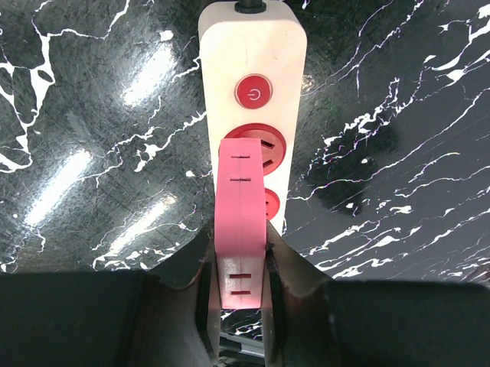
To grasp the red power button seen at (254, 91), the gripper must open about 1.6 cm.
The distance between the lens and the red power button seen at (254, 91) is 13.7 cm.
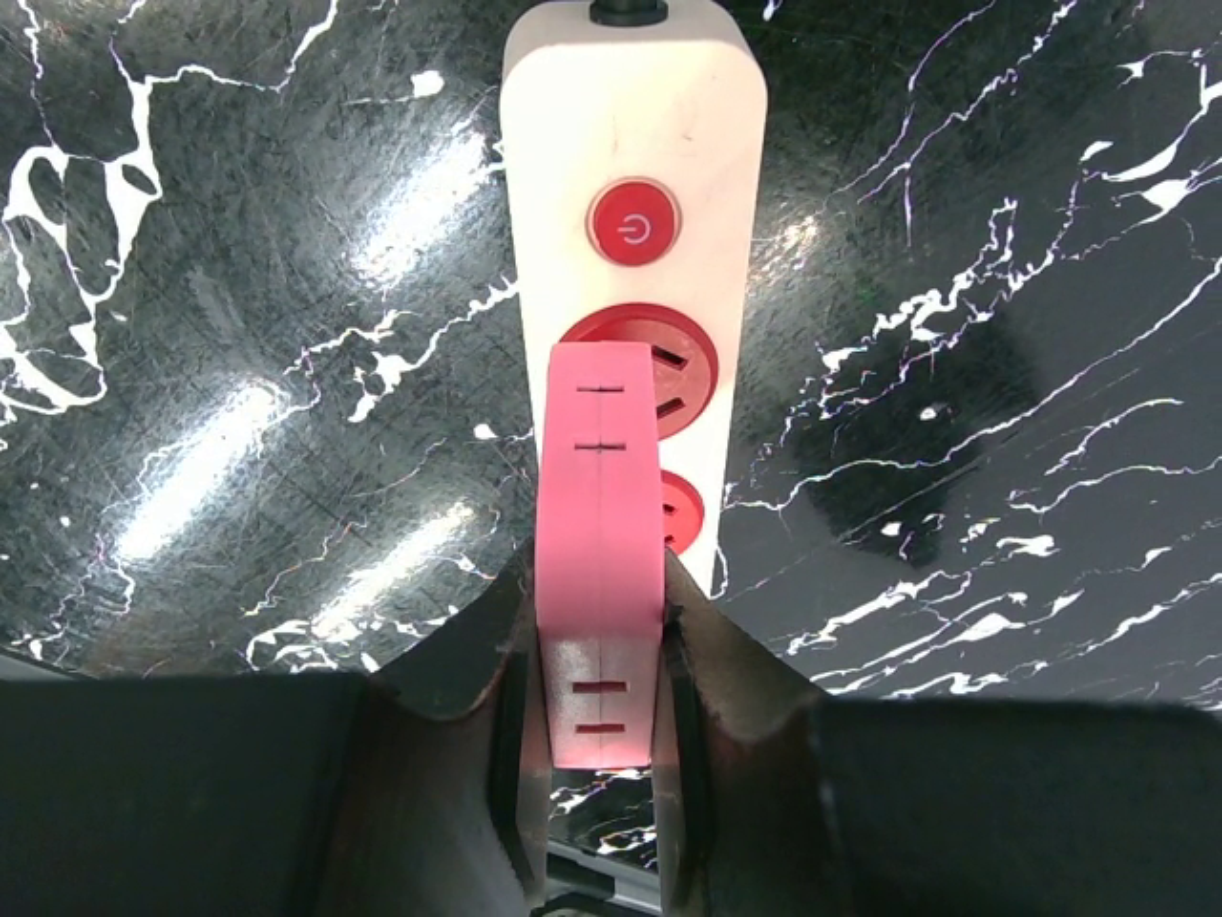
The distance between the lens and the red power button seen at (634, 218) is 13.6 cm.
